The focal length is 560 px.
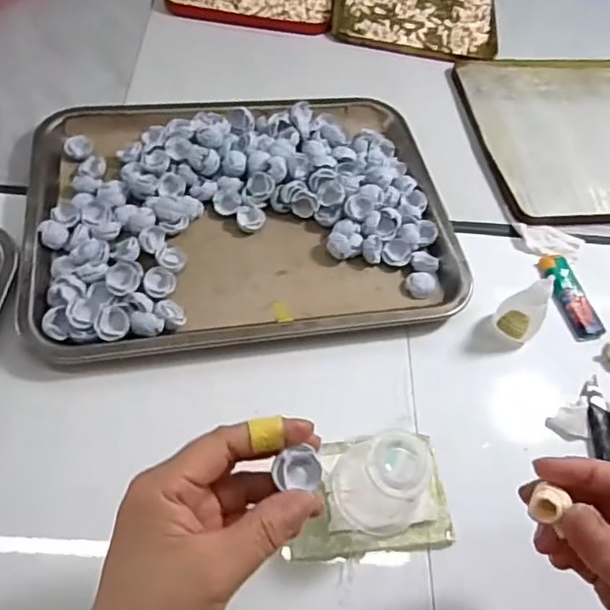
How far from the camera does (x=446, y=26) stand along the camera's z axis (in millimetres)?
673

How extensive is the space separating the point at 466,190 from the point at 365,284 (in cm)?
16.6

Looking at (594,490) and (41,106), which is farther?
(41,106)

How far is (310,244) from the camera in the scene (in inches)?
19.21

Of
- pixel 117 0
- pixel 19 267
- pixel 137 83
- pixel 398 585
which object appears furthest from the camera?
pixel 117 0

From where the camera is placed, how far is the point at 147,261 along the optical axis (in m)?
0.46

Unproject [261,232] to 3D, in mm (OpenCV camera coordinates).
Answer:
(-38, -63, 486)

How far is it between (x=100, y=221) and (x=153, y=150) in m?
0.08

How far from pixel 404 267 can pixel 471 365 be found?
97 millimetres

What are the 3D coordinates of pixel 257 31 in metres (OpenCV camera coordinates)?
(-0.055, -0.318, 0.641)

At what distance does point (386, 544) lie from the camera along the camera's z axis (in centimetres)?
37.1

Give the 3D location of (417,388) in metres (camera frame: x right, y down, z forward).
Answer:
(0.086, 0.064, 0.440)

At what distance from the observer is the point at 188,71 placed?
596 millimetres

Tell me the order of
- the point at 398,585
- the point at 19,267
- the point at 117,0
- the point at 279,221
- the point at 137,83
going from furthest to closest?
the point at 117,0 → the point at 137,83 → the point at 279,221 → the point at 19,267 → the point at 398,585

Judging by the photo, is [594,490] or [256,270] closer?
[594,490]

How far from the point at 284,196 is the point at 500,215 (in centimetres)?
21.0

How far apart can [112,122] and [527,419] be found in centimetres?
44.6

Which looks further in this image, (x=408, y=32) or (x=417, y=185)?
(x=408, y=32)

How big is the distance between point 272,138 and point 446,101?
0.710ft

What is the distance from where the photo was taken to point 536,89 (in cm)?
62.8

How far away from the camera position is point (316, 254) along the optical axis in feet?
1.58

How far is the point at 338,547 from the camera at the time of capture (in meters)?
0.37

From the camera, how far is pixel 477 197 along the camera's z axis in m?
0.55
